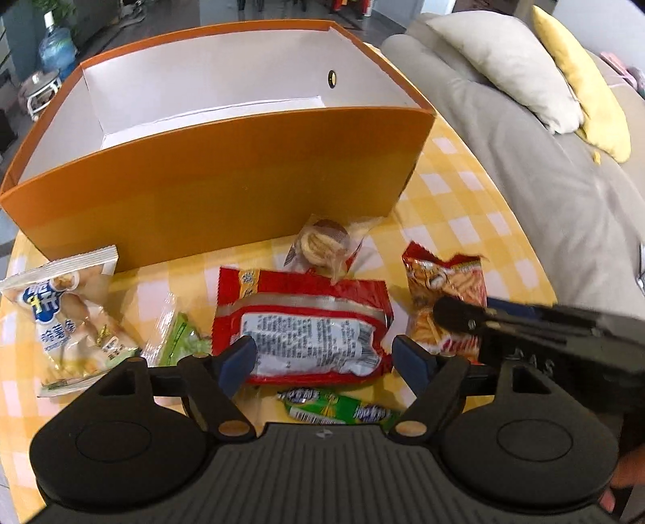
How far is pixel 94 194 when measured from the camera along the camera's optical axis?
0.135m

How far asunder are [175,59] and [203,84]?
49 mm

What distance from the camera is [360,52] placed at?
0.761 ft

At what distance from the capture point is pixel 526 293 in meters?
0.252

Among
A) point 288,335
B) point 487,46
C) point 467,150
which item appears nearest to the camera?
point 288,335

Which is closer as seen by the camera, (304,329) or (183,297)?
(304,329)

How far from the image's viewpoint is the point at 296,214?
221 millimetres

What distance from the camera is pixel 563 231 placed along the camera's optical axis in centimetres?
38.1

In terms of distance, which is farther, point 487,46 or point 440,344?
point 487,46

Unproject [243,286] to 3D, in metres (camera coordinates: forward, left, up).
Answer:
(0.191, 0.052, -0.011)

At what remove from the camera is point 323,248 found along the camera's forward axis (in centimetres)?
20.6

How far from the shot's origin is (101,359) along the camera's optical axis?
0.488 ft

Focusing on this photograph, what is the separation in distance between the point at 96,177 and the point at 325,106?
0.975 ft

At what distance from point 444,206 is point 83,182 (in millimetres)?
307

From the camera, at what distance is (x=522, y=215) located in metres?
0.441

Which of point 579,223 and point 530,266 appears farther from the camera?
point 579,223

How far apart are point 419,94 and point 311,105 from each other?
199mm

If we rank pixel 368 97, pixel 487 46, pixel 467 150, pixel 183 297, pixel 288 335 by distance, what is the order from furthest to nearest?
1. pixel 487 46
2. pixel 467 150
3. pixel 368 97
4. pixel 183 297
5. pixel 288 335

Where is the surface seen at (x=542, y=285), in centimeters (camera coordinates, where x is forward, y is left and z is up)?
(26.2, -23.4, -1.6)

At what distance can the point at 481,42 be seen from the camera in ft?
1.529

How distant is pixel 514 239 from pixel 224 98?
375 millimetres

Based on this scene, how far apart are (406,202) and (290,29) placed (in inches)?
9.25

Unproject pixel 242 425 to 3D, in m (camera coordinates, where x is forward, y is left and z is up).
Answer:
(0.062, 0.019, -0.036)
